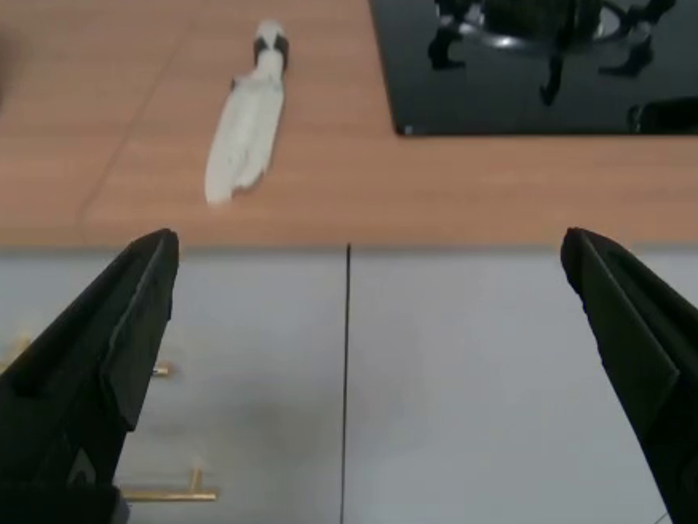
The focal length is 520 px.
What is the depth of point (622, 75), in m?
0.400
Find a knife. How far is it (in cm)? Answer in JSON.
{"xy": [249, 119], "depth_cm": 32.5}
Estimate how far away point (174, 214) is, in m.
0.300
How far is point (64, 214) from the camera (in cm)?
30.5
